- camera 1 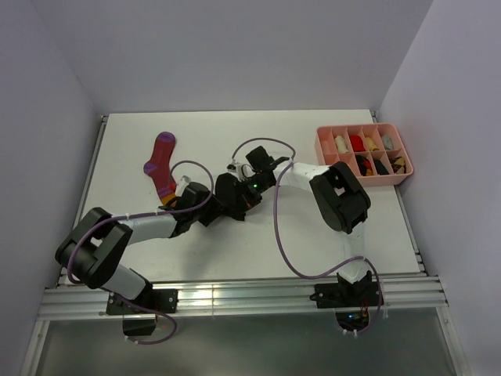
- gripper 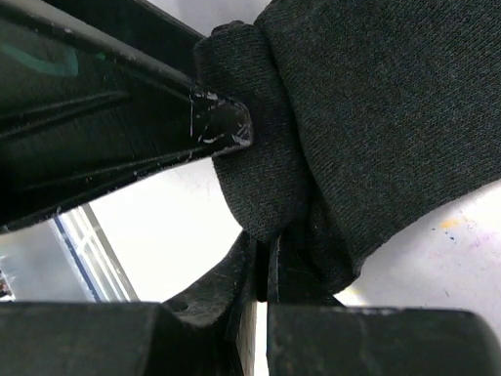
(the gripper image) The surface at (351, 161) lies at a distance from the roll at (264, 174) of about 2.9 centimeters.
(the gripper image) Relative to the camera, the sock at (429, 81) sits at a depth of 9.9 centimeters.
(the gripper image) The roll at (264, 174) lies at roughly 12.7 centimeters from the camera.
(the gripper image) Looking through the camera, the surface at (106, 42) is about 9.5 centimeters away.
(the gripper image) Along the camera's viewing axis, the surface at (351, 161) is 11.8 centimeters out.
